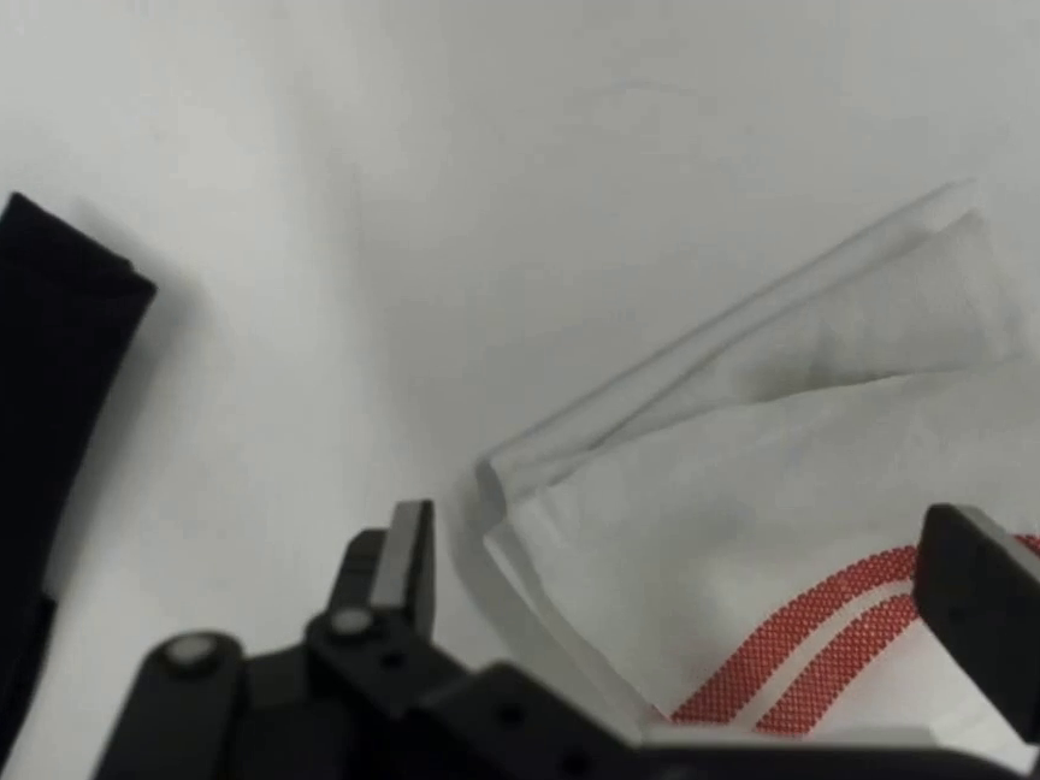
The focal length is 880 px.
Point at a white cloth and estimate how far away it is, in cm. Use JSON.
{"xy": [716, 495], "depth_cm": 21.0}
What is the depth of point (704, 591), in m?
0.211
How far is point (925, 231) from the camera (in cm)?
22.8
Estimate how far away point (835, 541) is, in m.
0.204
